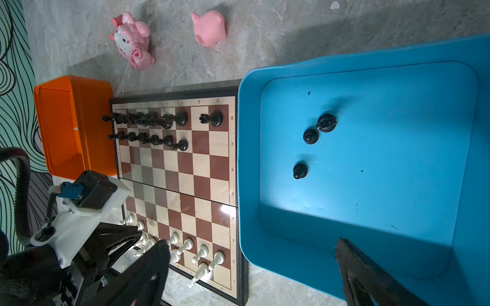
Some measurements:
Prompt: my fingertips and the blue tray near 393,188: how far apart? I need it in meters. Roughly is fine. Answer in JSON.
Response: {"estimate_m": 0.15}

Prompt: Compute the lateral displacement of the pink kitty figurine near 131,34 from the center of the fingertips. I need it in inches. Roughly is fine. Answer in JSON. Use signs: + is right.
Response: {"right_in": -7}

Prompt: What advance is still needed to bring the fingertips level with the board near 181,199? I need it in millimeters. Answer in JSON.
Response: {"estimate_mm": 151}

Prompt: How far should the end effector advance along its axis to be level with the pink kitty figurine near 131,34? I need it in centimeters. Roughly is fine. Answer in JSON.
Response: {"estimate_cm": 23}

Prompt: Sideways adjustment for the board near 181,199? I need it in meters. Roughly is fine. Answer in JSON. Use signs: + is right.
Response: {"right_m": -0.11}

